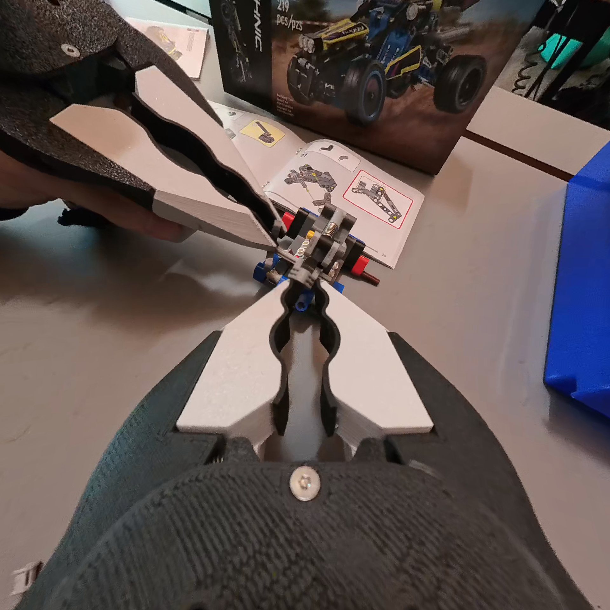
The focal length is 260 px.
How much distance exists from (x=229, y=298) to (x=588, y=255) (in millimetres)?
274

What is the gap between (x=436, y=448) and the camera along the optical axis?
59 mm

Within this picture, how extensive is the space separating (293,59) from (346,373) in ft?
0.964

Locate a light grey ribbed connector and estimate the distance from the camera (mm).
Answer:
[302,275], 147 mm

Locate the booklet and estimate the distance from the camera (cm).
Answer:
(346, 185), 23.8 cm

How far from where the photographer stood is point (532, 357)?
7.33 inches

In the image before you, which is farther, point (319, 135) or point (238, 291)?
point (319, 135)

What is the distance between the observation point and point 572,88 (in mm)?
1229

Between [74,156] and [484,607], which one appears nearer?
[484,607]

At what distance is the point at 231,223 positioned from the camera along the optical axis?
0.133 metres

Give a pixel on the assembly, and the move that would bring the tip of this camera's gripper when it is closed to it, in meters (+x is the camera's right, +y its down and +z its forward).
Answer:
[327, 237], offset (0.013, -0.024, -0.008)

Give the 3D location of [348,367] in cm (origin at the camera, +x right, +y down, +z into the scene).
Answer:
(1.3, 1.9, 8.0)

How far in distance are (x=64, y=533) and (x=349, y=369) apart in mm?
155

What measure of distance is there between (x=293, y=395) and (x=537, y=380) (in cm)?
17.1

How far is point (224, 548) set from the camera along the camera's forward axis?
4.2 cm

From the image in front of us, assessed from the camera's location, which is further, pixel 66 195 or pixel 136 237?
pixel 136 237

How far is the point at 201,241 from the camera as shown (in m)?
0.200

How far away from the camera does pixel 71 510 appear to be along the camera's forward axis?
0.121m

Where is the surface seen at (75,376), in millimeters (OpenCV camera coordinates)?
(-132, 41, 147)

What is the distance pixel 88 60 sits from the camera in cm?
10.9
